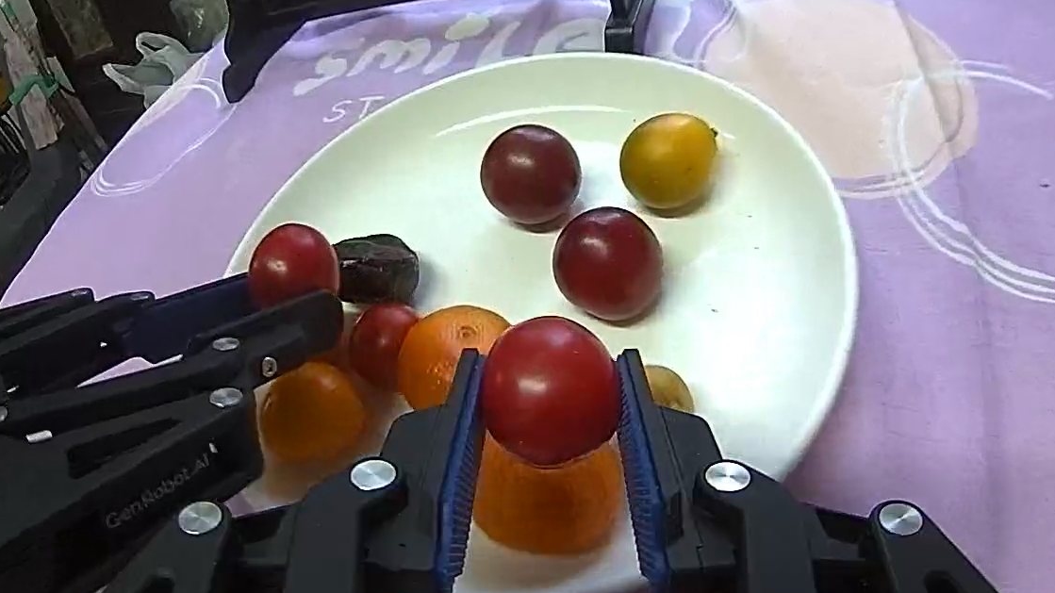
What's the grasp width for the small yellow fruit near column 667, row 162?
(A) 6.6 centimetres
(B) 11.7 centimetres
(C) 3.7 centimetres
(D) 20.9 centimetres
(C) 3.7 centimetres
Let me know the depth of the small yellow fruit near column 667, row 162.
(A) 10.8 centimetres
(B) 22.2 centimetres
(B) 22.2 centimetres
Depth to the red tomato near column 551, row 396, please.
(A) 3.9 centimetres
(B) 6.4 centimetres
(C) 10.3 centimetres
(C) 10.3 centimetres
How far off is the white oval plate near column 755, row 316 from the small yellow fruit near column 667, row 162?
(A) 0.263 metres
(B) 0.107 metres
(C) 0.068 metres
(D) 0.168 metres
(C) 0.068 metres
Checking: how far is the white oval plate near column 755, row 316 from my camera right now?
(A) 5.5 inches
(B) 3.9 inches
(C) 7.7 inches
(C) 7.7 inches
